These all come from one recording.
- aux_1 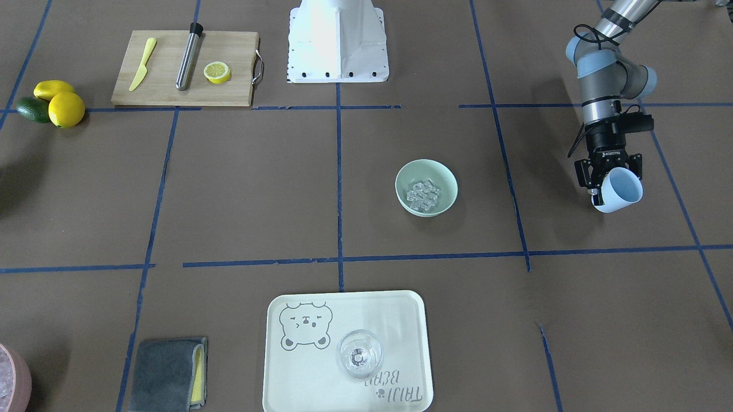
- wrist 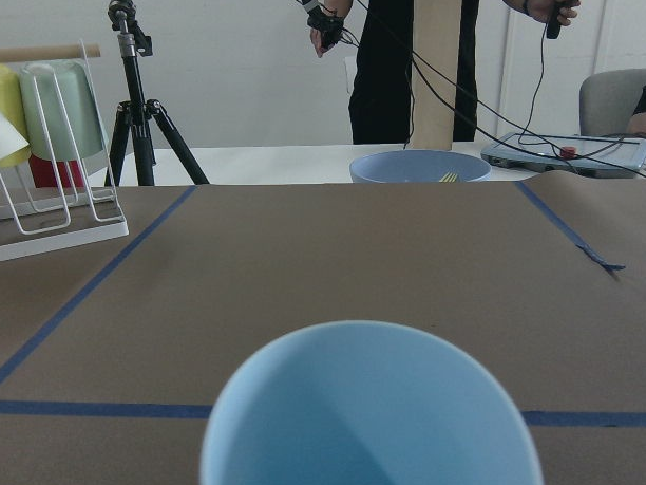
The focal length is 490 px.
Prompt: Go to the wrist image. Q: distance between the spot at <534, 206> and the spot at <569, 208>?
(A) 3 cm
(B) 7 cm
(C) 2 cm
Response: A

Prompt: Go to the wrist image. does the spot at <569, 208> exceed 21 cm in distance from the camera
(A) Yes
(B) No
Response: A

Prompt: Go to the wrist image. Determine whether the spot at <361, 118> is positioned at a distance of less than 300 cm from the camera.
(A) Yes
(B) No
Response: A

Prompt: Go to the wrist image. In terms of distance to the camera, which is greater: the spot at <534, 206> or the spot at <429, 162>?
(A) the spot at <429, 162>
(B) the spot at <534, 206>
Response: A

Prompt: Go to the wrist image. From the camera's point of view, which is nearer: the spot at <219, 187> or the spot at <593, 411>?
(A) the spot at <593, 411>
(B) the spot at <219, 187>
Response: A

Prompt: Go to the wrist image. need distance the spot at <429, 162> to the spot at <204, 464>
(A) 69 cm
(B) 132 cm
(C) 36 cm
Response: A

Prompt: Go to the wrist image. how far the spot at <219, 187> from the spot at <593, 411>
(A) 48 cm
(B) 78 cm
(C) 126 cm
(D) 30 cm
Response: A

